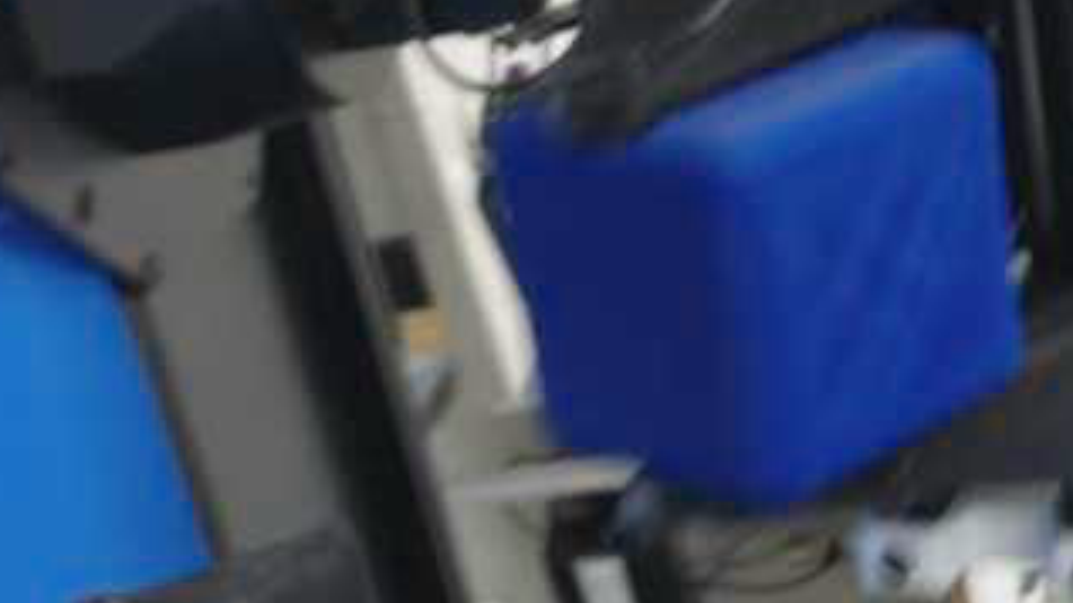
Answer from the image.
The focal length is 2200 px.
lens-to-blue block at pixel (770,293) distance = 21.4 cm
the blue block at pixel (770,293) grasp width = 5.3 cm
